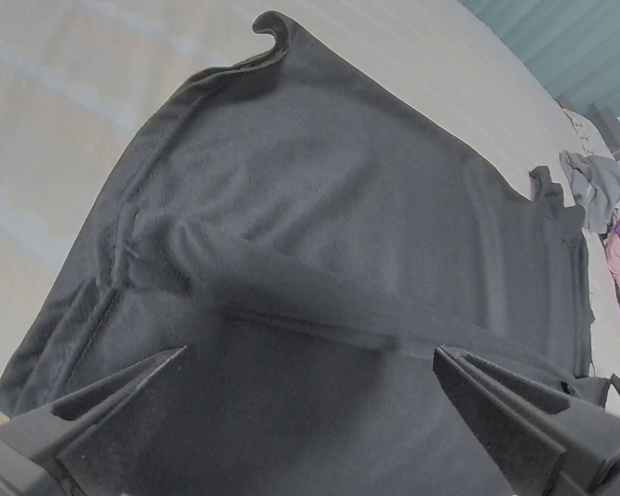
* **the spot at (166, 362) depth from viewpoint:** 3.2 inches
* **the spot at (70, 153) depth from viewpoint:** 4.0 inches
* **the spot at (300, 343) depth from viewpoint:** 4.7 inches
